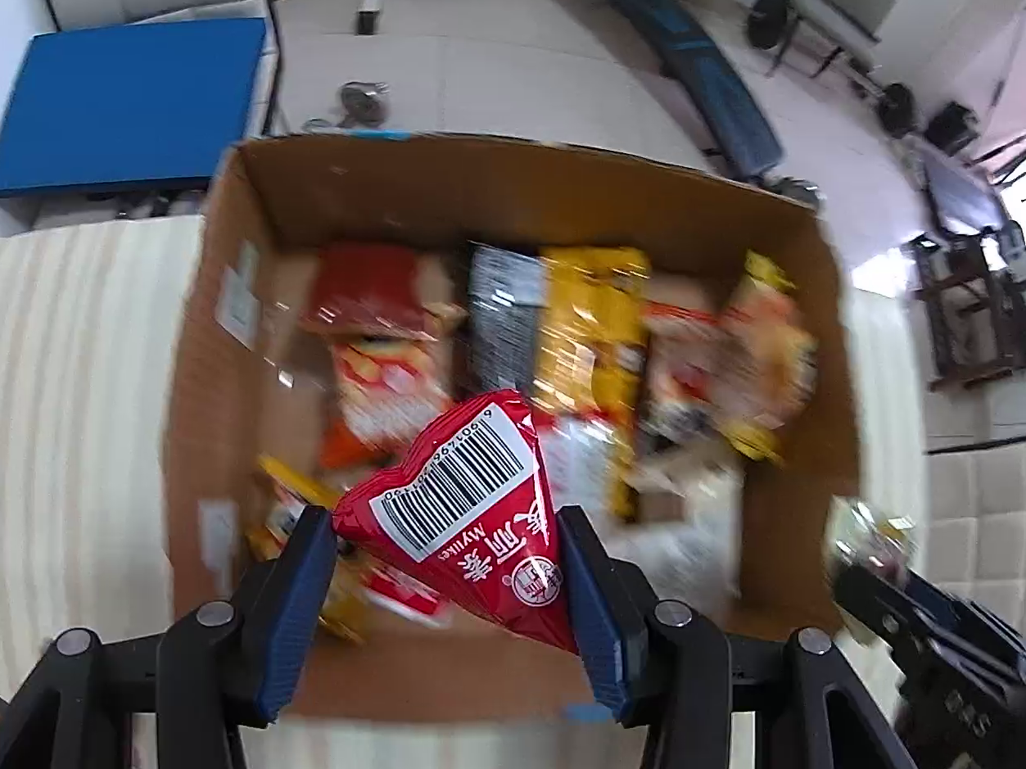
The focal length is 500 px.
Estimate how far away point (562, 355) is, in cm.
25.5
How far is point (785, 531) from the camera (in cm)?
25.0
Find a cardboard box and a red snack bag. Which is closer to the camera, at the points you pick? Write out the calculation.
Cardboard box: at (241, 287), depth ≈ 22.9 cm
Red snack bag: at (470, 517), depth ≈ 10.0 cm
Compare the depths: 10.0 < 22.9
Answer: red snack bag
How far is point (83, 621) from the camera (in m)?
0.243
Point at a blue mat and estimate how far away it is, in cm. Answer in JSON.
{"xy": [126, 107], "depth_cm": 50.8}
